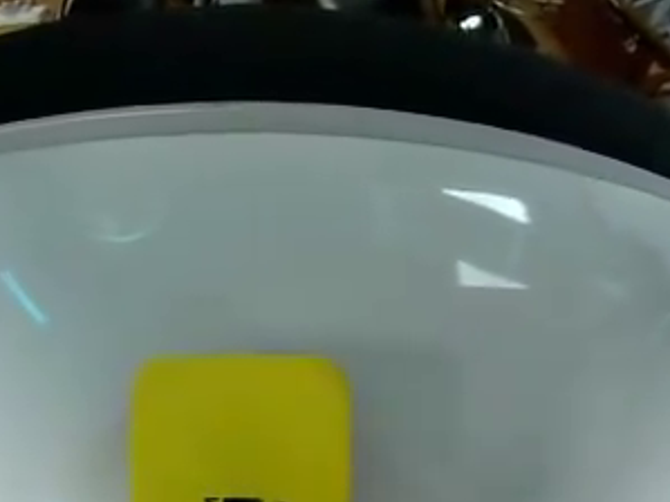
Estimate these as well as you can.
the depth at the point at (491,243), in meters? About 0.164m
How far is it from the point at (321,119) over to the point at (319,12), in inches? About 3.0in
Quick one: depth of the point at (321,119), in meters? About 0.173m
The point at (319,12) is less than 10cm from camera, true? No
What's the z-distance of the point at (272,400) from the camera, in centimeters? About 9.2cm
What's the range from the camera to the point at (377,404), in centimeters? About 13.0cm
